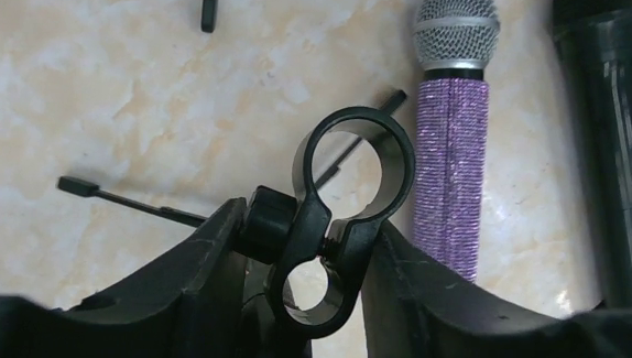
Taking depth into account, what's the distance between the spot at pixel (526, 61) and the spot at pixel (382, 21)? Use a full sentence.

The estimated distance from the spot at pixel (382, 21) to the spot at pixel (526, 61) is 10.3 cm.

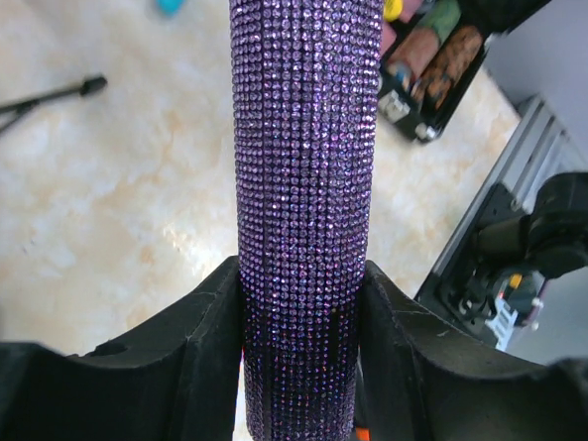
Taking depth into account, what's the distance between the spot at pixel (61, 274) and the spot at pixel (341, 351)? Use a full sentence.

The estimated distance from the spot at pixel (341, 351) to the spot at pixel (61, 274) is 23.9 cm.

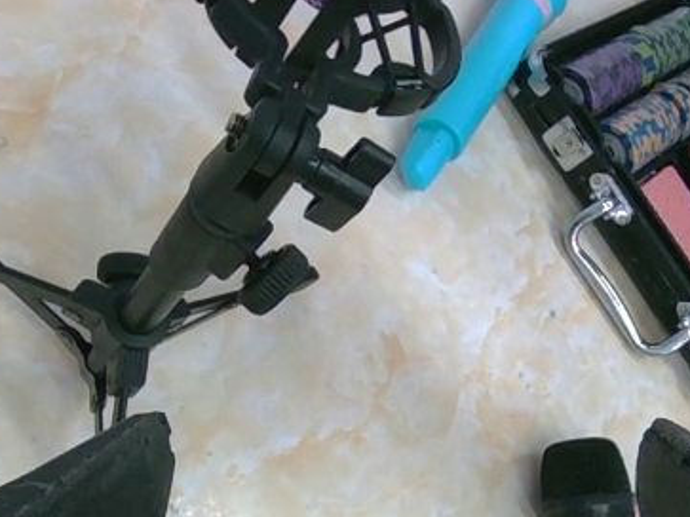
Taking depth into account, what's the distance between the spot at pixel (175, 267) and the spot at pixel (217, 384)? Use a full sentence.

The estimated distance from the spot at pixel (217, 384) to the spot at pixel (175, 267) is 14.1 cm.

